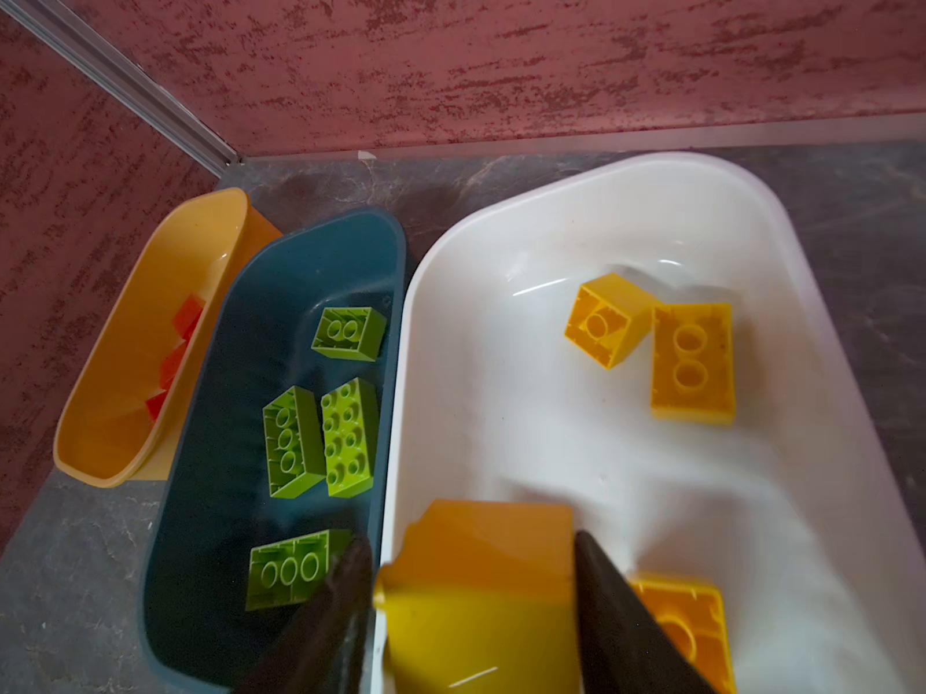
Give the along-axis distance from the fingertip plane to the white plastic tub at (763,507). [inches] 2.0 in
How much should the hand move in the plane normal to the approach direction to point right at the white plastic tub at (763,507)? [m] 0.124 m to the right, 0.043 m down
